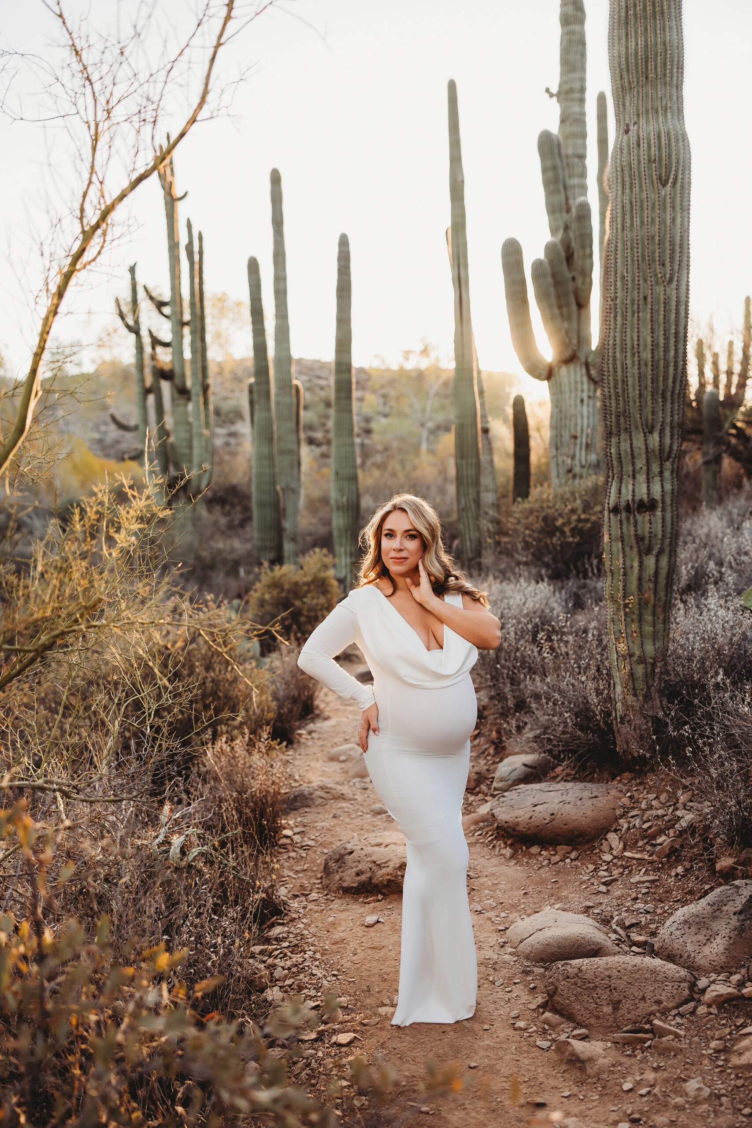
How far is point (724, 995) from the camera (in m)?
2.605
